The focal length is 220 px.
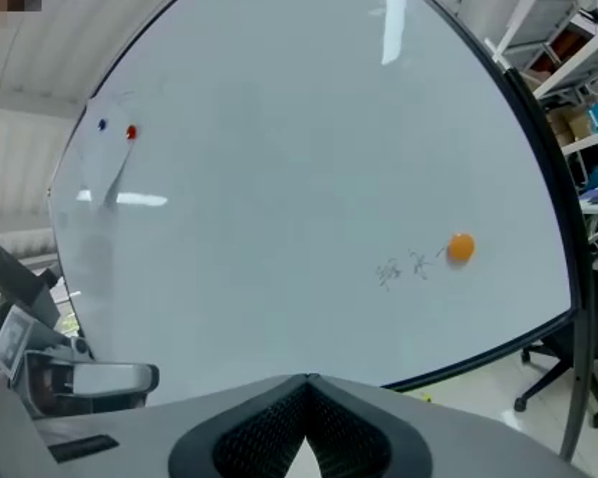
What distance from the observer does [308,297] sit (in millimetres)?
275

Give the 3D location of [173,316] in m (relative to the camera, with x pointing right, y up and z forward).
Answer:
(-0.239, -0.141, 0.363)

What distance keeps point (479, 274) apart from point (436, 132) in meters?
0.17

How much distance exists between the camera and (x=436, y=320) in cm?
22.3

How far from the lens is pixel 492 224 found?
20.0 centimetres

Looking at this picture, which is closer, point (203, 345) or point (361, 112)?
point (361, 112)

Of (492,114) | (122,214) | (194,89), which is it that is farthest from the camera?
(122,214)

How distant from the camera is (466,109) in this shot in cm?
20.2

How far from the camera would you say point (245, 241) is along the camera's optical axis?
11.86 inches

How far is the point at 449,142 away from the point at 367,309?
223 mm

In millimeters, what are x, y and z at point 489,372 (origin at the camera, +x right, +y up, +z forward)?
(455, -309, 351)

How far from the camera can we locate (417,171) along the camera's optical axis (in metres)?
0.23

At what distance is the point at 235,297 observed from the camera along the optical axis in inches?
12.29

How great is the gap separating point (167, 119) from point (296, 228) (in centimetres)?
32.3

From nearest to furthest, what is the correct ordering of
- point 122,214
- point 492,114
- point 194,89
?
point 492,114 → point 194,89 → point 122,214

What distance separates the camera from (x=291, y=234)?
0.915 feet

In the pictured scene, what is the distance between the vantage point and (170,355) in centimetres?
37.9

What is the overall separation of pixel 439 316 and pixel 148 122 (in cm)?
58.6

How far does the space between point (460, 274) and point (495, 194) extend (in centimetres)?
10.4

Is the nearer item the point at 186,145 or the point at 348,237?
the point at 348,237

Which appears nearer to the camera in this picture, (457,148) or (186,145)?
(457,148)

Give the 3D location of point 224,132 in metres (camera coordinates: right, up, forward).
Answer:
(-0.110, 0.159, 0.306)

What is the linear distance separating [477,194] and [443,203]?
1.73 inches
